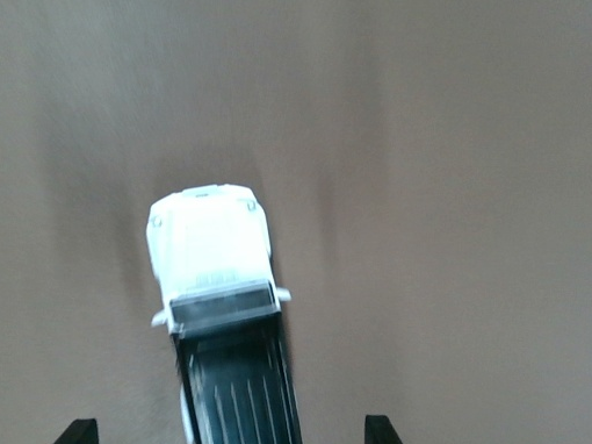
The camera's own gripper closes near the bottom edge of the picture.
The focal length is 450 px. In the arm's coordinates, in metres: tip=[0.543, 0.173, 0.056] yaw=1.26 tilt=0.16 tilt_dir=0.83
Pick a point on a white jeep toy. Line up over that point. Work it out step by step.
White jeep toy: at (224, 355)
Spot straight below the gripper: (233, 423)
Error right in the image ≈ -0.002 m
Error up in the image ≈ 0.027 m
Image right, in the arm's axes = (cos(yaw), sin(yaw)) = (cos(1.26), sin(1.26)) = (0.306, 0.952)
Image up, in the arm's axes = (-sin(yaw), cos(yaw)) = (-0.952, 0.306)
Move = error right × image right + error up × image up = -0.002 × (0.306, 0.952) + 0.027 × (-0.952, 0.306) = (-0.026, 0.006) m
New position = tip + move = (0.543, 0.173) + (-0.026, 0.006) = (0.517, 0.179) m
Length of the move = √((-0.026)² + 0.006²) = 0.027 m
Lined up before the move (within 0.02 m)? 0.027 ≥ 0.02, so no
